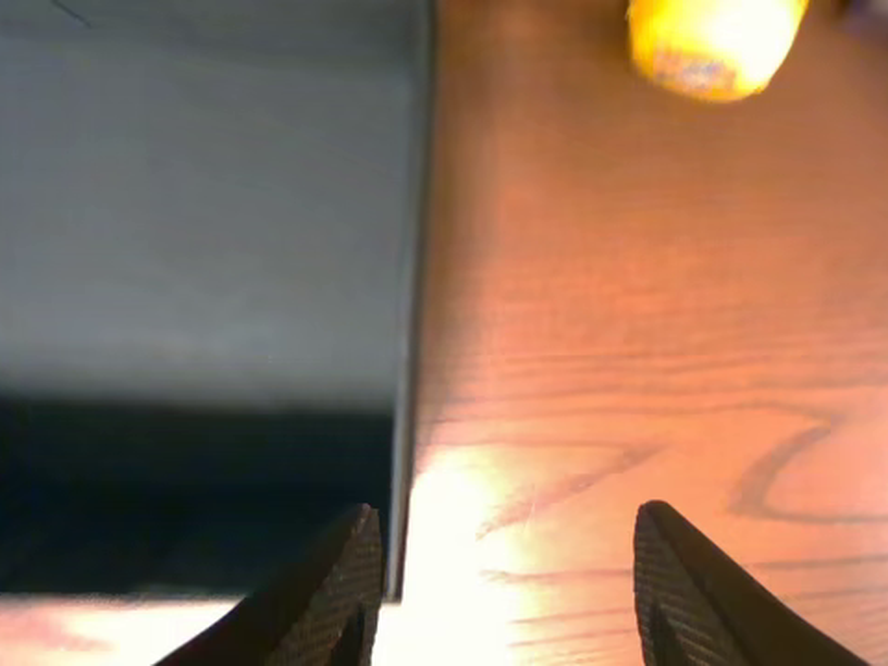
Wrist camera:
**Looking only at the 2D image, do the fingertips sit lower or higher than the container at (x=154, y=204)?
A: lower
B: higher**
A

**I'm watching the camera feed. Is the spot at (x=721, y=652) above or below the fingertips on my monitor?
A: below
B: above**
A

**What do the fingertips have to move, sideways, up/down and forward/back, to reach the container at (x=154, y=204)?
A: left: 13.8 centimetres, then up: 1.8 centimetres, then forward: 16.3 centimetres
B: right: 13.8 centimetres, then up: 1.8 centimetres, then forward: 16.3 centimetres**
A

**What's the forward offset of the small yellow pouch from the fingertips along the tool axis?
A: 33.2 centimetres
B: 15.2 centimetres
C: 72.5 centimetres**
B

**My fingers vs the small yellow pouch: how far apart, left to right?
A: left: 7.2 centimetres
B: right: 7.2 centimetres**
B

